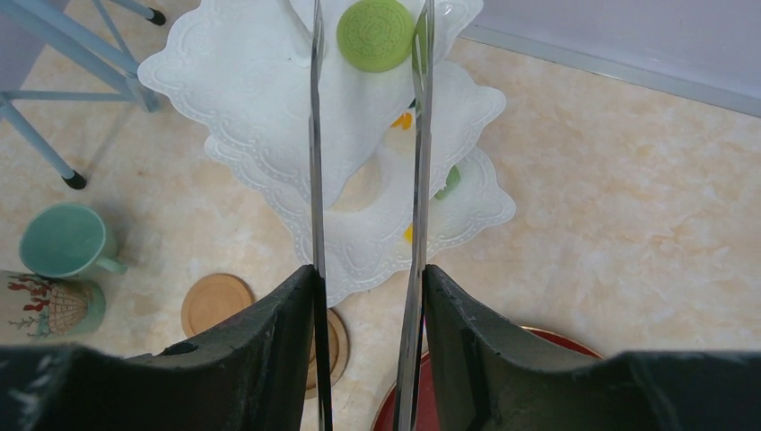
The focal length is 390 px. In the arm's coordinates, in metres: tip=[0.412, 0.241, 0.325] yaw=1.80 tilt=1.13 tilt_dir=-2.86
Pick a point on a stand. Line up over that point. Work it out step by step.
Stand: pixel (242, 81)
Going straight down, the gripper lands at: (401, 304)
Gap right in the image ≈ -0.082 m
Gap up in the image ≈ 0.117 m
Image right, in the arm's axes = (cos(yaw), sin(yaw)) = (cos(1.80), sin(1.80)) = (-0.227, 0.974)
Image up, in the arm's axes = (-sin(yaw), cos(yaw)) = (-0.974, -0.227)
Move = gap right · image right + gap up · image up = -0.082 · (-0.227, 0.974) + 0.117 · (-0.974, -0.227) = (-0.095, -0.106) m
Target = tip + move = (0.412, 0.241) + (-0.095, -0.106) = (0.317, 0.135) m
Length of the move = √((-0.095)² + (-0.106)²) = 0.142 m
Lined up before moving (within 0.02 m)? 0.142 ≥ 0.02, so no
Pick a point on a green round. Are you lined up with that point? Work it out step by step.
Green round: pixel (374, 34)
Going straight down, the gripper lands at: (401, 304)
Gap right in the image ≈ -0.003 m
Gap up in the image ≈ 0.134 m
Image right, in the arm's axes = (cos(yaw), sin(yaw)) = (cos(1.80), sin(1.80)) = (-0.227, 0.974)
Image up, in the arm's axes = (-sin(yaw), cos(yaw)) = (-0.974, -0.227)
Move = gap right · image right + gap up · image up = -0.003 · (-0.227, 0.974) + 0.134 · (-0.974, -0.227) = (-0.130, -0.033) m
Target = tip + move = (0.412, 0.241) + (-0.130, -0.033) = (0.282, 0.208) m
Length of the move = √((-0.130)² + (-0.033)²) = 0.134 m
Lined up (within 0.02 m)? 0.134 ≥ 0.02, so no
